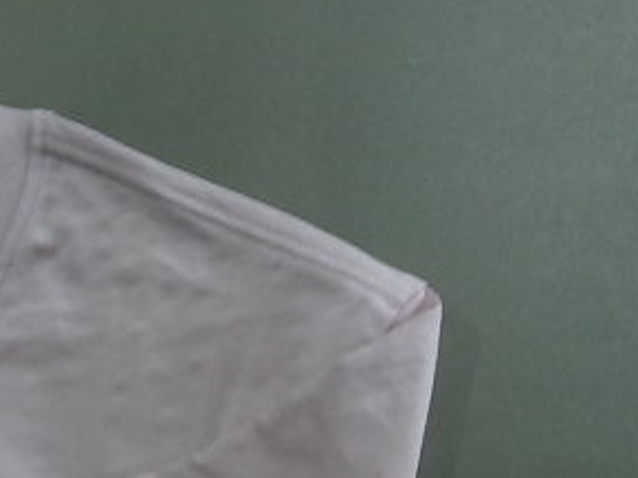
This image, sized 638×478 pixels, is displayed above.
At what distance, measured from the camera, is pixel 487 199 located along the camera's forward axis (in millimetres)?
308

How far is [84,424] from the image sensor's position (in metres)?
0.294

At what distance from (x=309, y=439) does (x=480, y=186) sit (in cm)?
9.3

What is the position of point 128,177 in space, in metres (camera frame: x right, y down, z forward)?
(-0.059, -0.019, 0.324)

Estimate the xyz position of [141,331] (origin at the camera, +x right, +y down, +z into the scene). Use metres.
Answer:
(-0.052, 0.028, 0.303)

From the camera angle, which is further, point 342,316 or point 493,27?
point 493,27

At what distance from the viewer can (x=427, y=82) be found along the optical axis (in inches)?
12.81

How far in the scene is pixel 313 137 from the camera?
324 millimetres

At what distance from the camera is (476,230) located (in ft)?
0.998

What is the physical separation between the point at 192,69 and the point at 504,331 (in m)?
0.134

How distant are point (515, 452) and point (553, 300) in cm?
4.6

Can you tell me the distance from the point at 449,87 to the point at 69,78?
125mm

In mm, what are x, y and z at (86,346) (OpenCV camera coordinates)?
(-69, 32, 304)

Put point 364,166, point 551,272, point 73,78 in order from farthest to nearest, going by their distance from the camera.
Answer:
point 73,78 → point 364,166 → point 551,272

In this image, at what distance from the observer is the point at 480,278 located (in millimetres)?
298

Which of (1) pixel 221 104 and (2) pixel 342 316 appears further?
(1) pixel 221 104

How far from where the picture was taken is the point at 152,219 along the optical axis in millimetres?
318

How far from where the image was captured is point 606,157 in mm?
307

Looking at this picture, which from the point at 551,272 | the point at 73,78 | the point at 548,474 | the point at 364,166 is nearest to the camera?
the point at 548,474

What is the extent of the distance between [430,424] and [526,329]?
39mm

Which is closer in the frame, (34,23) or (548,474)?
(548,474)

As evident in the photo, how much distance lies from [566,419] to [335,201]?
9.6 cm

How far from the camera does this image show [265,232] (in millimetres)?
311
